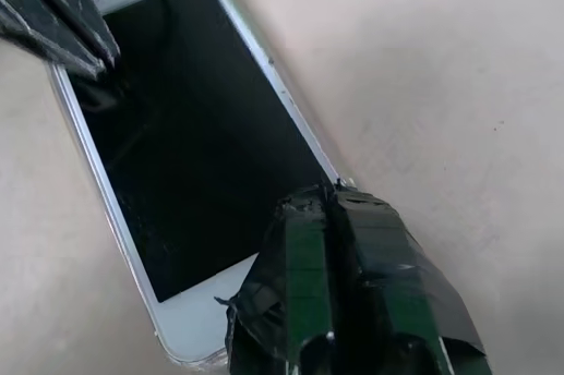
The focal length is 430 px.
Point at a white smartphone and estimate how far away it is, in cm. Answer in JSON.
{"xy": [194, 136], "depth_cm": 11.3}
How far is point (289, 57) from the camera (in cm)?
12.3
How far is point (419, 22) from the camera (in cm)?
12.1
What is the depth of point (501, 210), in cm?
10.5
